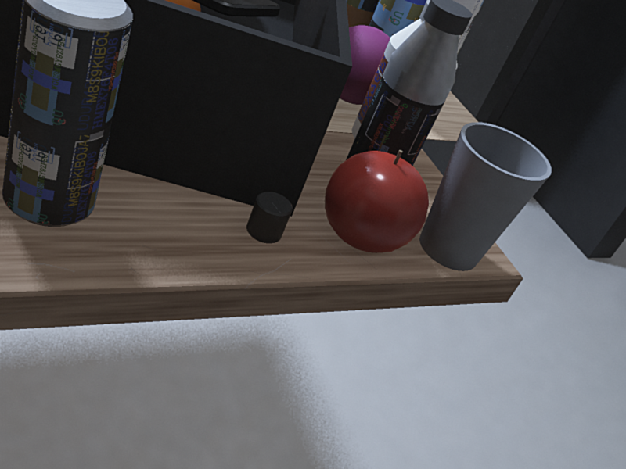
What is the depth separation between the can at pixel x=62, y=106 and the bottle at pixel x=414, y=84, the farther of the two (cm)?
By about 12.8 centimetres.
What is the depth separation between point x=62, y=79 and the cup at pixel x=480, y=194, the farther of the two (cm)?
By about 12.1 centimetres.
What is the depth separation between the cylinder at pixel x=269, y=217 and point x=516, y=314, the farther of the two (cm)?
By about 142.8 centimetres.
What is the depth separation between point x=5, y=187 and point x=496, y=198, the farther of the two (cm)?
By about 6.5 centimetres.
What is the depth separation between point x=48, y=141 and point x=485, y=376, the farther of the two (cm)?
By about 128.7 centimetres.
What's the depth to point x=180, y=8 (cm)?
About 43.4 centimetres from the camera.
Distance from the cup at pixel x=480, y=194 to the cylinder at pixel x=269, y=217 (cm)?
Roughly 14.1 centimetres.
